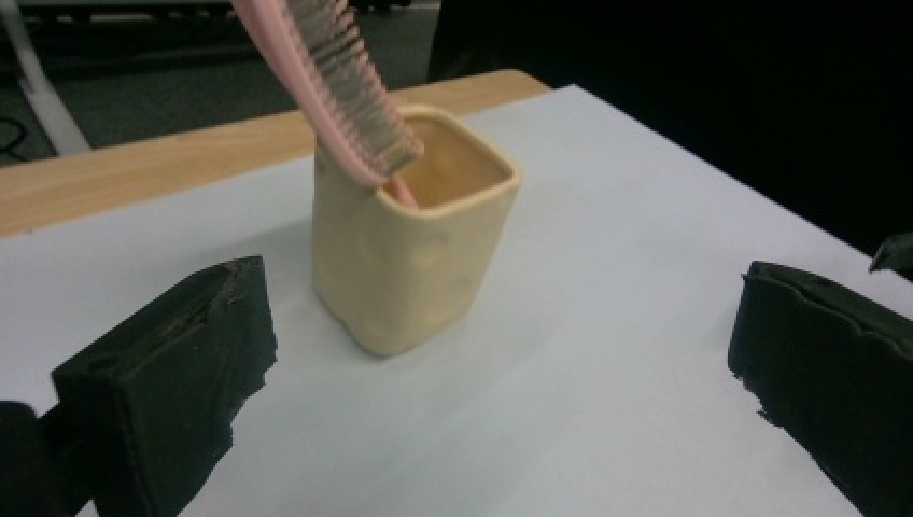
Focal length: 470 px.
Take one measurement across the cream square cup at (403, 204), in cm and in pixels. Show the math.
Actual size ≈ 13.4 cm
Opposite edges: (353, 336), (440, 110)
Size in the image = √((440 − 353)² + (336 − 110)²) = 242 px
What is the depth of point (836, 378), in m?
0.067
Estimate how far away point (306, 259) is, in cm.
30.5
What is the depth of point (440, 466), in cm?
22.9
